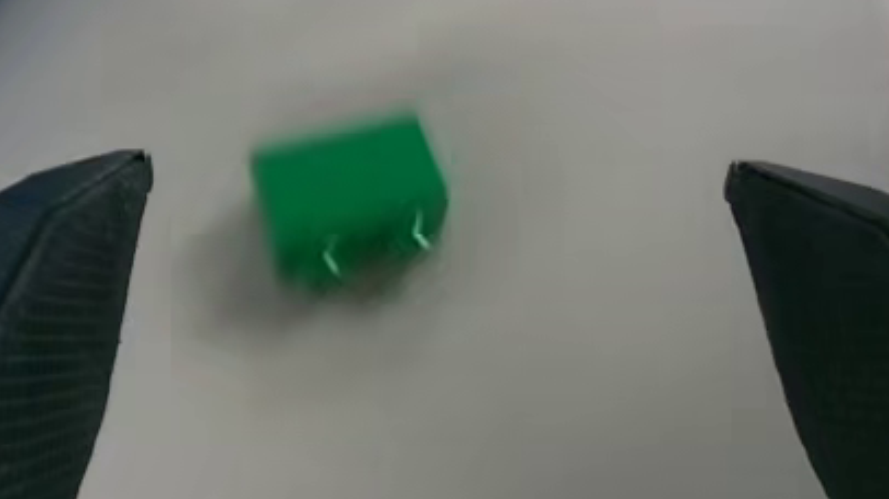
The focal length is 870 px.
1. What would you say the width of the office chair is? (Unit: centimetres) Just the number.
not in the image
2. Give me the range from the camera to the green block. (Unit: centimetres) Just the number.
14.6
